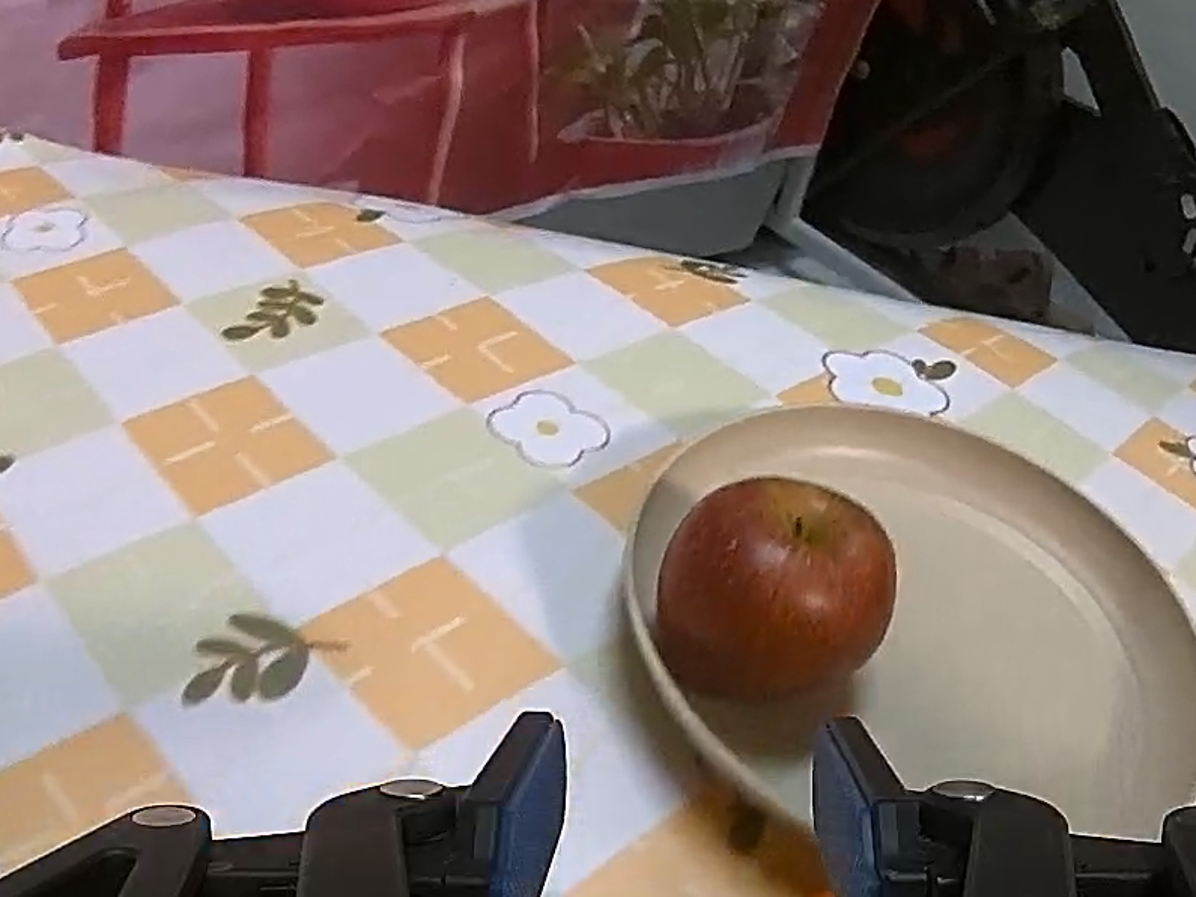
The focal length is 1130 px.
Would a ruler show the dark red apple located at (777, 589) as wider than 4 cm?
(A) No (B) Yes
(B) Yes
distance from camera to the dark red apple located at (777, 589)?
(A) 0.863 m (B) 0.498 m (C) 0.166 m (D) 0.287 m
(D) 0.287 m
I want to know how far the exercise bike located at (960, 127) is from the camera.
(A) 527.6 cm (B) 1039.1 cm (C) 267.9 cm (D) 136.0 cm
(D) 136.0 cm
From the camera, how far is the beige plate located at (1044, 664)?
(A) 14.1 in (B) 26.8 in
(A) 14.1 in
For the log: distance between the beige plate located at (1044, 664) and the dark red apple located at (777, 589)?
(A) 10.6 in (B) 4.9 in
(B) 4.9 in
